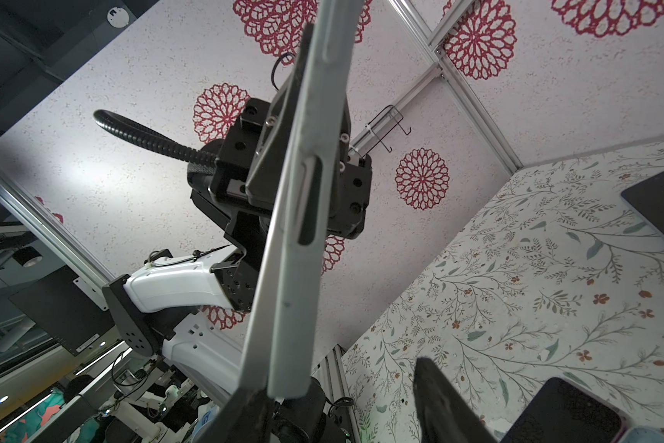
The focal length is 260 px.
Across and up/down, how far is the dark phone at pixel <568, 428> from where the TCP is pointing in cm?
Right: 21.8 centimetres, down: 19.2 centimetres.

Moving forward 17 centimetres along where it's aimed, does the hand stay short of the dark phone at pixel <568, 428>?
No.

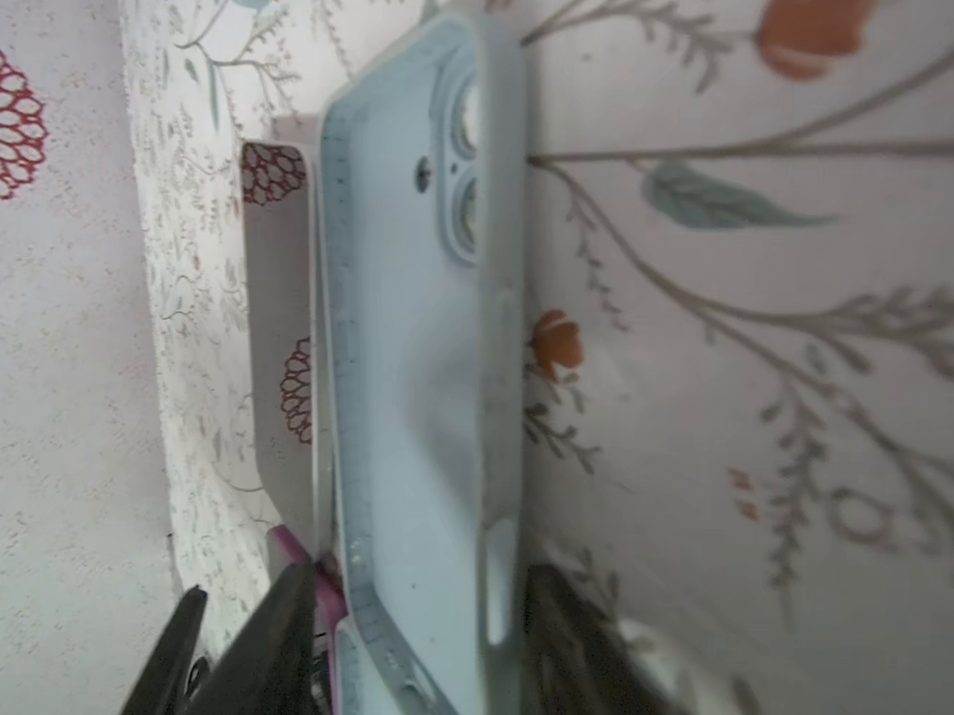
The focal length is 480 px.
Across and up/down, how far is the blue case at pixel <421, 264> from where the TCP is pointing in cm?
Right: 0.1 centimetres, up: 4.5 centimetres.

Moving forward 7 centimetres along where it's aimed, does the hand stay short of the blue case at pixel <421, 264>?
No.

